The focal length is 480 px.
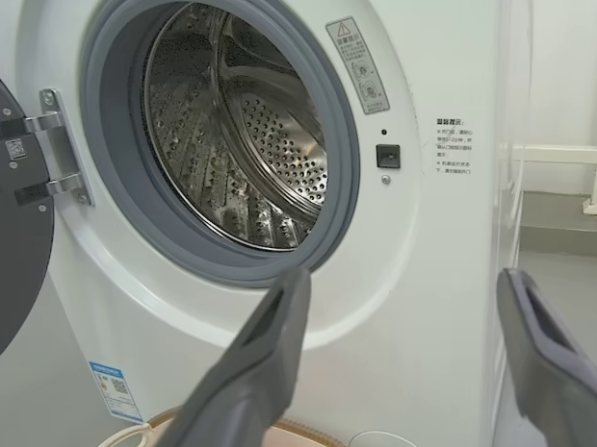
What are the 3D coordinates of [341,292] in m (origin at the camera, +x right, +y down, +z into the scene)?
(0.044, 0.072, 0.503)

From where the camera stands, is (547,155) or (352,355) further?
(547,155)

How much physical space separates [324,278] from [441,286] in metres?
0.132

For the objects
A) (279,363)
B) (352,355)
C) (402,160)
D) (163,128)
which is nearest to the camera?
(279,363)

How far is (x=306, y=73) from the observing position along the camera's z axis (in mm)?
411

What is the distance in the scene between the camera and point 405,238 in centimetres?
43.5

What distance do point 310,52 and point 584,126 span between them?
952 mm

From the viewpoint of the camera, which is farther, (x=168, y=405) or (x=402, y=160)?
(x=168, y=405)

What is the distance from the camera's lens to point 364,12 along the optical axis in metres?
0.366

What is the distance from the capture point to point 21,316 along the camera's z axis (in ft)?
1.914

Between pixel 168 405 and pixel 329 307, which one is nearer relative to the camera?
pixel 329 307

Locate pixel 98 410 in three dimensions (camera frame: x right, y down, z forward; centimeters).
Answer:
(-32.4, 30.7, 85.6)

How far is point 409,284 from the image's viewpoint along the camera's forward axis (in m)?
0.437

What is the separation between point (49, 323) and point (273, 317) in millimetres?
1193

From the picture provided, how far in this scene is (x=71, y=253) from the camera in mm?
658

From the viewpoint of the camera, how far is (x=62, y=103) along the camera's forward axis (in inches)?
22.46

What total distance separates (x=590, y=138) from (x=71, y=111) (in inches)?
42.62

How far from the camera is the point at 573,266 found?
1.044 meters

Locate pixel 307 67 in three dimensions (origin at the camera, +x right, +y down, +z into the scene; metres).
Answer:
(0.007, -0.134, 0.409)

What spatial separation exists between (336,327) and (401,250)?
126mm

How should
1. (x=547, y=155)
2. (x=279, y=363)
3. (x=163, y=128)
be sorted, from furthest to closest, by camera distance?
(x=547, y=155) > (x=163, y=128) > (x=279, y=363)

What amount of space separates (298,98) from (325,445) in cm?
50.5

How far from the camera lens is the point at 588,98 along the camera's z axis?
102.9 centimetres
